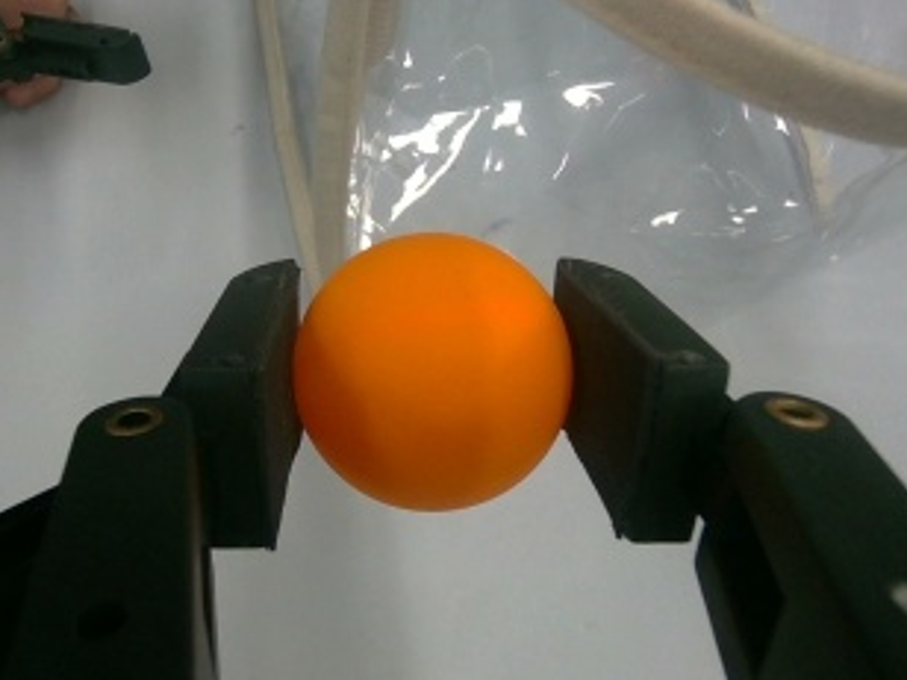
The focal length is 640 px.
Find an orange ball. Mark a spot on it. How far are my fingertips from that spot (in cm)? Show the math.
Where the fingertips would meet: pixel (432, 363), depth ≈ 11.2 cm
Orange ball: pixel (431, 369), depth ≈ 8.8 cm
Ahead = object depth - fingertip depth = 8.8 - 11.2 = -2.4 cm
Right of the fingertips ≈ -0.2 cm
Down from the fingertips ≈ -0.1 cm
Distance = sqrt(ahead^2 + right^2 + down^2) = sqrt((-2.4)^2 + (-0.2)^2 + (-0.1)^2) = 2.4 cm
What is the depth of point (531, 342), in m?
0.091
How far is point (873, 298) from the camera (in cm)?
27.7
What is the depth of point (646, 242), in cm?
29.2
